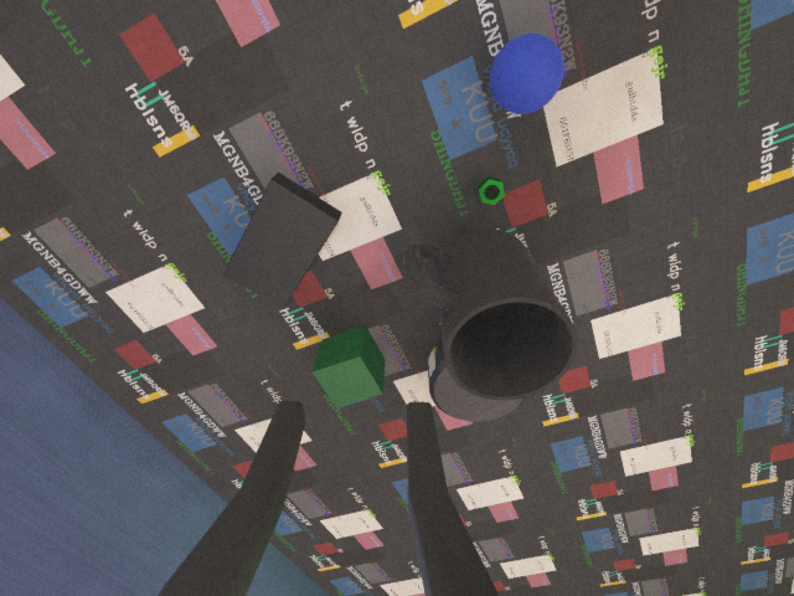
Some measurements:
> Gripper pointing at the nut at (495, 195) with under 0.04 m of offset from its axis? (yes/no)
No.
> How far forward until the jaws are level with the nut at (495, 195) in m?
0.201 m.
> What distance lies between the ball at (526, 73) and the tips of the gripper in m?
0.196 m.
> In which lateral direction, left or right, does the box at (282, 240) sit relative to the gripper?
Left.
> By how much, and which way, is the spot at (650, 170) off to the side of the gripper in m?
Right by 0.181 m.
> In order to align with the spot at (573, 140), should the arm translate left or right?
Right.
